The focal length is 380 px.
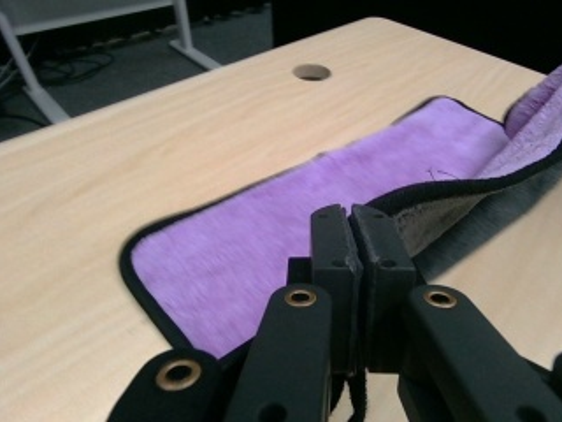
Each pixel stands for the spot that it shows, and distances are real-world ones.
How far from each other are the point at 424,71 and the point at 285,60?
18.7 cm

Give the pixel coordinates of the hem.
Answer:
[397,201]

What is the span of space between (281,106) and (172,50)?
2.133 m

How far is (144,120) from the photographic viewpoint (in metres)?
0.412

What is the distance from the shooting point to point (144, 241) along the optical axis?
11.47 inches

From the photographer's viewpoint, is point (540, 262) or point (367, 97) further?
point (367, 97)

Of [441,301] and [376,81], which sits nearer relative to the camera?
[441,301]

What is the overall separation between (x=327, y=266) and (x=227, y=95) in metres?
0.403

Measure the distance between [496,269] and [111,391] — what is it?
0.862 ft

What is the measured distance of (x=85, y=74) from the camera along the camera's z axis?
6.746ft

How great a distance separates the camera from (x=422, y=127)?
39.0 centimetres

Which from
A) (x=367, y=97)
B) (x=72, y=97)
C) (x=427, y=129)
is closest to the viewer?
(x=427, y=129)

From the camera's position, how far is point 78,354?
23.1cm

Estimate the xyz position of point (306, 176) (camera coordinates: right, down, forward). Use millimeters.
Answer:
(23, -31, 341)

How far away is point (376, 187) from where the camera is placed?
1.081ft

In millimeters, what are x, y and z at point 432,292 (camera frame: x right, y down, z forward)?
(29, 16, 71)

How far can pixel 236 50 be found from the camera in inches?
90.41

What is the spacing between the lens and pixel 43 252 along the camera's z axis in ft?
0.943
